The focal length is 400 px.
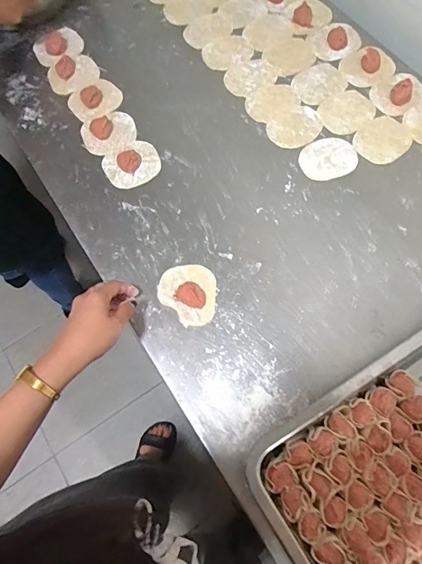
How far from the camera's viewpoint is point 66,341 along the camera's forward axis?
0.43 m

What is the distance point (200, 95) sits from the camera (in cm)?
65.7

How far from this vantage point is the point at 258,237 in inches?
22.39

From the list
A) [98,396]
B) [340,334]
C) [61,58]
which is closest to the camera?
[340,334]

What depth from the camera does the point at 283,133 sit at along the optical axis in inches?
24.72

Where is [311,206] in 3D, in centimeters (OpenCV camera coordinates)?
(14.6, -10.9, 58.2)

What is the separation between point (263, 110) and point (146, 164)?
0.21m

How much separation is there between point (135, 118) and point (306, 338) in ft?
1.44

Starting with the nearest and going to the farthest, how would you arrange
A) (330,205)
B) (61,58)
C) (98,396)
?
(330,205) → (61,58) → (98,396)

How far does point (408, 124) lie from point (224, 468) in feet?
1.85

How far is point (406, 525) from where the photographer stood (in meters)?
0.41

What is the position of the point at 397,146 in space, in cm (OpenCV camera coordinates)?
(28.2, -20.5, 61.1)

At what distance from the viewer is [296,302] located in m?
0.53

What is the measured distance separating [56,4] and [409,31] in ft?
2.04

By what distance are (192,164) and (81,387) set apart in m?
0.89

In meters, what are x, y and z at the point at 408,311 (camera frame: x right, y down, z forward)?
(0.255, 0.038, 0.524)

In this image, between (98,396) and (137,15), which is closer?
(137,15)

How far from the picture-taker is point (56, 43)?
0.69 m

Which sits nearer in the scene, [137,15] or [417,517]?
[417,517]

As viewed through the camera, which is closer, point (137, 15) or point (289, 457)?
point (289, 457)

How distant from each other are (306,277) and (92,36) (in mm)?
579

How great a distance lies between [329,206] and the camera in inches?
22.86

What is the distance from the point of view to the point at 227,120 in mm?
639
